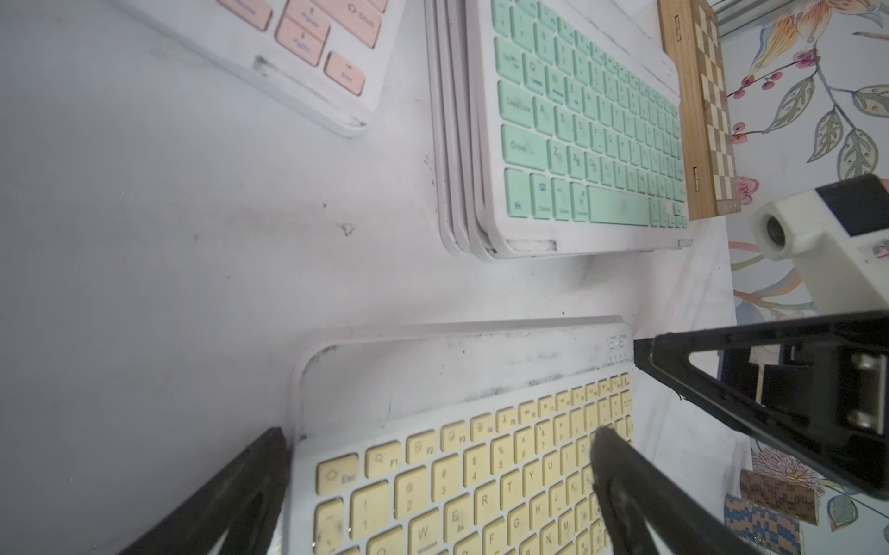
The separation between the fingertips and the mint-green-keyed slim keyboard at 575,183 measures 5.0 inches.
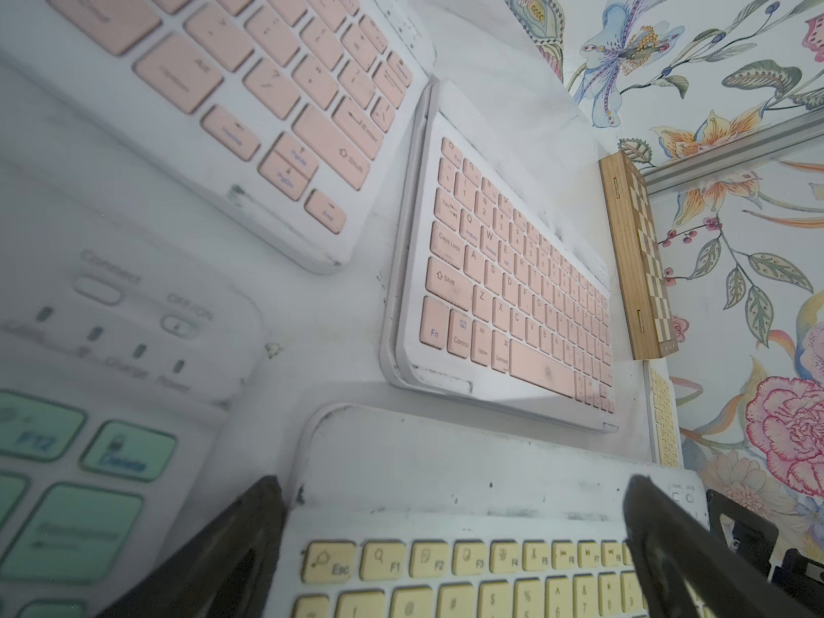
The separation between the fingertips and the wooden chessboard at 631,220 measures 16.1 inches.
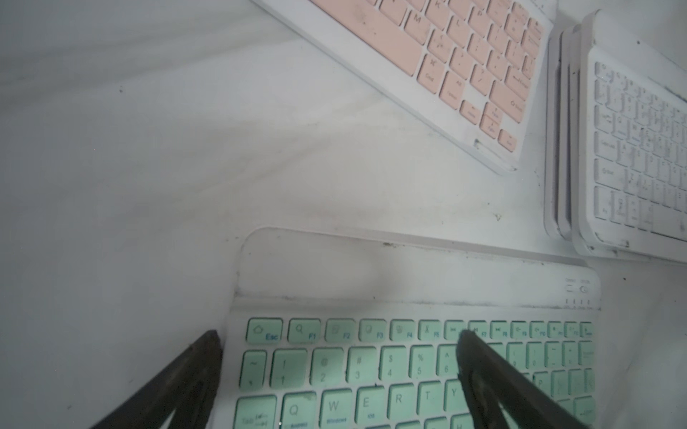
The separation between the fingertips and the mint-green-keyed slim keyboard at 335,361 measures 0.7 inches.
